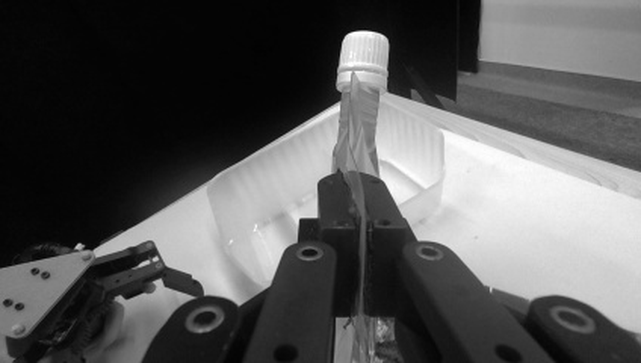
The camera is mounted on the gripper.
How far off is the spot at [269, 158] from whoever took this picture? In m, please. around 0.39 m
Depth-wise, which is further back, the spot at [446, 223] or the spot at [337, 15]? the spot at [337, 15]
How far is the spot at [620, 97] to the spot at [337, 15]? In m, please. around 1.22 m
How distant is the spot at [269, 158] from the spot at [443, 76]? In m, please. around 1.24 m
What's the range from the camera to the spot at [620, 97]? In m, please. around 1.35 m
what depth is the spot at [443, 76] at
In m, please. around 1.40 m
